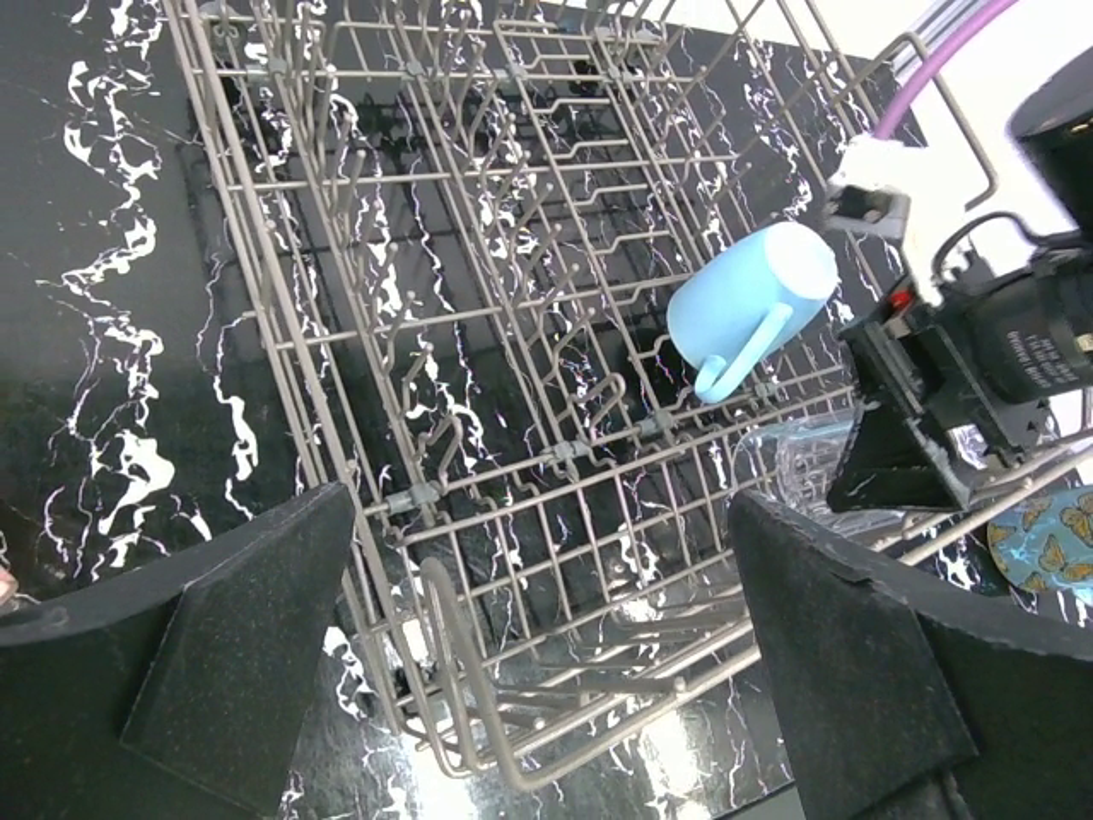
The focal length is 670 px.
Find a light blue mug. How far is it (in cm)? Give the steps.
Position in the image: (757, 294)
Edges: (685, 359), (819, 237)
Size in pixels = √((819 - 685)² + (359 - 237)²) = 181 px
Actual size ≈ 12.3 cm
Distance from the camera = focal length · actual size / size in pixels = 670 · 12.3 / 181 = 45.5 cm
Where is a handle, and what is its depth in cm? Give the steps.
Position in the image: (719, 376)
Edges: (698, 395), (788, 306)
Size in pixels = √((788 - 698)² + (395 - 306)²) = 127 px
Actual size ≈ 8.8 cm
Distance from the camera = focal length · actual size / size in pixels = 670 · 8.8 / 127 = 46.4 cm
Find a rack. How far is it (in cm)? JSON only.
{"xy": [540, 597], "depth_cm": 44.2}
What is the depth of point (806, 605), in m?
0.108
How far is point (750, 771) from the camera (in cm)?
45.9
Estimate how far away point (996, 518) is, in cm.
62.0
